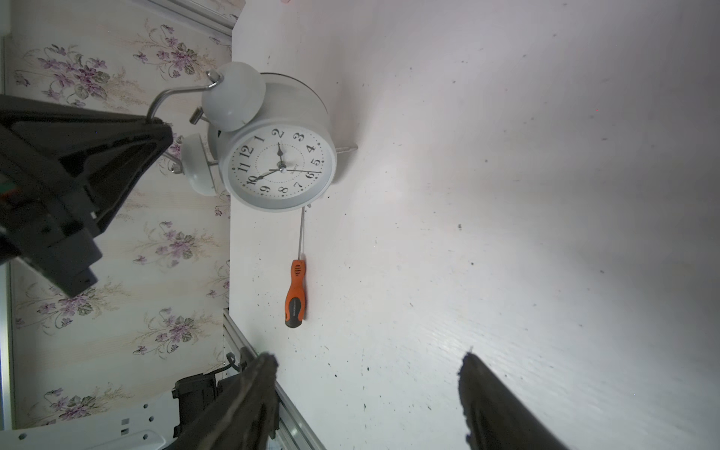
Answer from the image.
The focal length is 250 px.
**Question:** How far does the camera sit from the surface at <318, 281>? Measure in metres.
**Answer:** Its depth is about 0.312 m.

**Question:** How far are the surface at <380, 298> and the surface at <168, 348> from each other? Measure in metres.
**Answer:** I'd say 0.704 m.

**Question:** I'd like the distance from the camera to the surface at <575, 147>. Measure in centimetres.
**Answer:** 12.5 cm or so.

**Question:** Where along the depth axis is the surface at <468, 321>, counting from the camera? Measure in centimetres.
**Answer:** It's about 16.7 cm away.

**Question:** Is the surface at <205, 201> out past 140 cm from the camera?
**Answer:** nope

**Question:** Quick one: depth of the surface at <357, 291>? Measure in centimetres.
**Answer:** Close to 25.5 cm.

